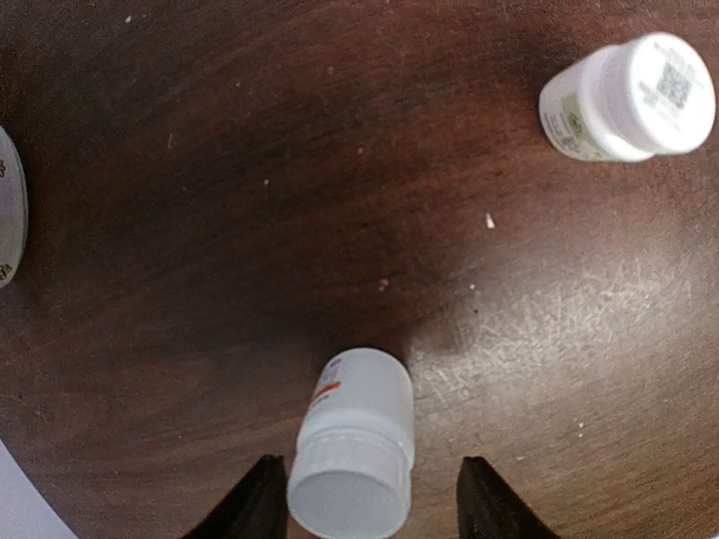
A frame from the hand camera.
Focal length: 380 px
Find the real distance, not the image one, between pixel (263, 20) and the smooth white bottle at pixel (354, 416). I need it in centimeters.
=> 12.2 cm.
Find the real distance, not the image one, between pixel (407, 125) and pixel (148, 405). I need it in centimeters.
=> 15.8 cm.
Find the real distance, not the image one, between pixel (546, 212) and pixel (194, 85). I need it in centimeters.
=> 12.3 cm.
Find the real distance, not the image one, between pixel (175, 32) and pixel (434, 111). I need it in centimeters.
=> 9.5 cm.
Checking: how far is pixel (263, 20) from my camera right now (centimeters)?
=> 9.9 cm.
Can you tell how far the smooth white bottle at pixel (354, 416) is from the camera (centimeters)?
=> 9.0 cm.
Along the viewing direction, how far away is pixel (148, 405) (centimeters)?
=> 14.6 cm.
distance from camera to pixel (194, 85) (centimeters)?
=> 10.7 cm.
